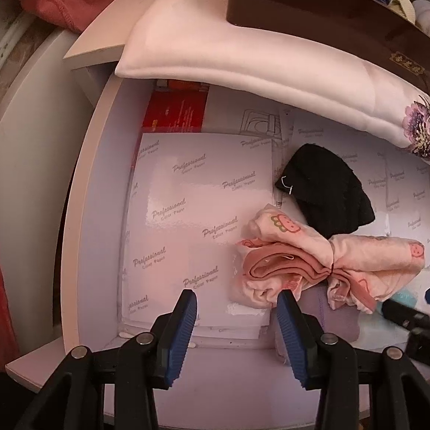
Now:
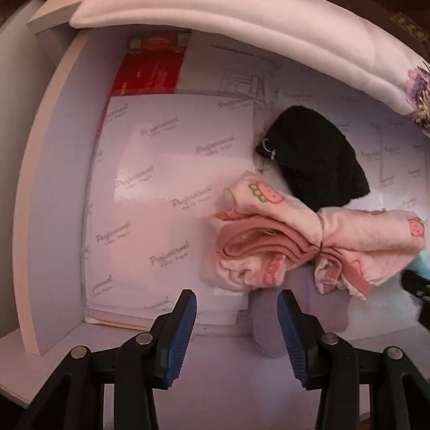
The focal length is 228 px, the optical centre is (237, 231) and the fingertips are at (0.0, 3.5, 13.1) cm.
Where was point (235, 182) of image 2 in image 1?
[259, 214]
